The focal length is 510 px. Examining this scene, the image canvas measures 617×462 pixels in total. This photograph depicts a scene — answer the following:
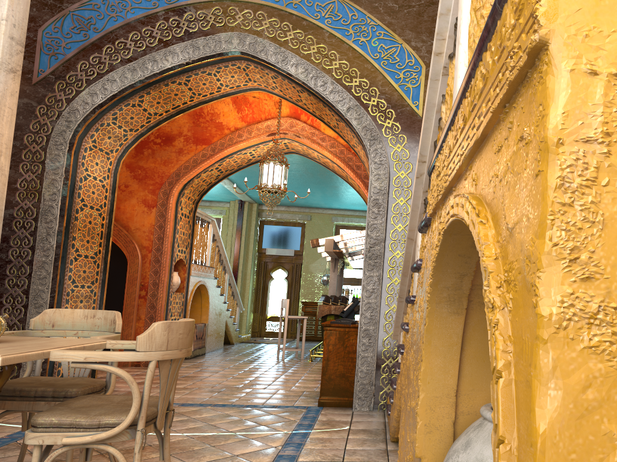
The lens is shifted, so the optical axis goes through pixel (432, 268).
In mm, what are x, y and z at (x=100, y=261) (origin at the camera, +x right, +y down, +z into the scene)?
(-4531, -87, 7016)

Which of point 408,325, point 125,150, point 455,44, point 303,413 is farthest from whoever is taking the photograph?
point 125,150

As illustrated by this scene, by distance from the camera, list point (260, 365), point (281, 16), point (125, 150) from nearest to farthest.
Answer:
point (281, 16)
point (125, 150)
point (260, 365)

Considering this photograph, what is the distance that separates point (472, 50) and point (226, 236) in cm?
1609

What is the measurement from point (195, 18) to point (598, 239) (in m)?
7.28

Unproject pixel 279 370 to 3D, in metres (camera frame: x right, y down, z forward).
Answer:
(-2.80, 1.91, 9.53)

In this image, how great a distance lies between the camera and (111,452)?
268 cm

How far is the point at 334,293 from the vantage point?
39.5 ft

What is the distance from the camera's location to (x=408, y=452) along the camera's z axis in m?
2.82

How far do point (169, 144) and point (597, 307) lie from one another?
1033 centimetres

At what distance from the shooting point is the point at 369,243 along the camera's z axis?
6.44m

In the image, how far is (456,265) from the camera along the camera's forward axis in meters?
1.93

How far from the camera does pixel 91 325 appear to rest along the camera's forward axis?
3.99 metres

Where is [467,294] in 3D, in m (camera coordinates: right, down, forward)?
(0.14, 0.11, 2.05)

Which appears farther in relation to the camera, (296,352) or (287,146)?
(296,352)

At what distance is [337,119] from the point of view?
6.90 metres

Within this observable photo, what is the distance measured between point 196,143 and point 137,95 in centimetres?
305

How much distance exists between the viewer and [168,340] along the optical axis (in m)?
2.85

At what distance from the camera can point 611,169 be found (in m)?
0.77

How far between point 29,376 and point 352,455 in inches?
98.7

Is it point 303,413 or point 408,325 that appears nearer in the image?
point 408,325

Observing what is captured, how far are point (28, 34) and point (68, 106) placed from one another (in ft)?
3.52

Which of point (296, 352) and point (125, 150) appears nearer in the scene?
point (125, 150)
